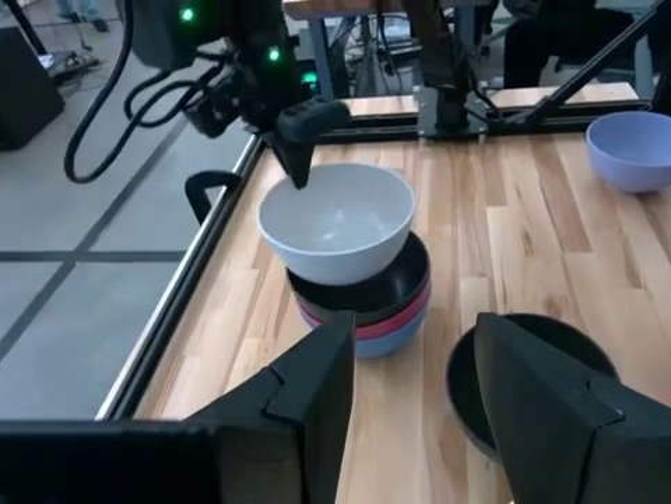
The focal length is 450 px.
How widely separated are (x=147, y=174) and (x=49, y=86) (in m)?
1.491

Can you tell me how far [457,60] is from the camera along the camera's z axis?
0.744 metres

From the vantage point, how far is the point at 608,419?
0.057 meters

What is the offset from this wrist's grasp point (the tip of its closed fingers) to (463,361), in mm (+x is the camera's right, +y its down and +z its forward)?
(102, 85, 317)

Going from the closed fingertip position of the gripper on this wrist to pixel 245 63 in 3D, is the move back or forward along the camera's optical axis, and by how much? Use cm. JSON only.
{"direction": "forward", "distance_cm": 28.4}

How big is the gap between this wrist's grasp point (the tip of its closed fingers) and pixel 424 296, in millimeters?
355

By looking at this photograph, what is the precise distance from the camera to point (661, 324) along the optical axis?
47.6 cm

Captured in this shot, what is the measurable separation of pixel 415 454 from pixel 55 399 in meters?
1.658

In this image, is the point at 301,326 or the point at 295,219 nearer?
the point at 295,219

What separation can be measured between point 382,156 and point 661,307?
19.98 inches

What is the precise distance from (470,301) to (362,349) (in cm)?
17.1

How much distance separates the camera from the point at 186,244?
220.1 centimetres

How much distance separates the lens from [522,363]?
7.6 centimetres

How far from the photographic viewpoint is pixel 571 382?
67 millimetres

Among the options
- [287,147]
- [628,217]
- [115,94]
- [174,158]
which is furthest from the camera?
[115,94]

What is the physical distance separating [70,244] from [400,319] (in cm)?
237.5

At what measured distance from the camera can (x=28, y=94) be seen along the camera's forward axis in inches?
132.96

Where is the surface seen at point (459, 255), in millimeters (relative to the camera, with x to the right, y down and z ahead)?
(171, 5, 612)

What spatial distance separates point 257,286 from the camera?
63.8 centimetres

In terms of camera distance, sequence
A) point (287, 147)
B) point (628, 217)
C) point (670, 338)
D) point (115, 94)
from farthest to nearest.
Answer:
point (115, 94) > point (628, 217) > point (670, 338) > point (287, 147)

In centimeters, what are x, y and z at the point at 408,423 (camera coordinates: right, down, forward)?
(7.5, 17.5, 45.6)

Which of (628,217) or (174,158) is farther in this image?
(174,158)

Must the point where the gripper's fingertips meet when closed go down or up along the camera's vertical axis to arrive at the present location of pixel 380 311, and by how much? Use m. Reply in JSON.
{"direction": "down", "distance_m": 0.036}

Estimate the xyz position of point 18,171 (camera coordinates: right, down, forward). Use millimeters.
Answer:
(-1992, -509, 3067)

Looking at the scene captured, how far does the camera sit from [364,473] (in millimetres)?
428

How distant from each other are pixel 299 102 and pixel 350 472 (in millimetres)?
351
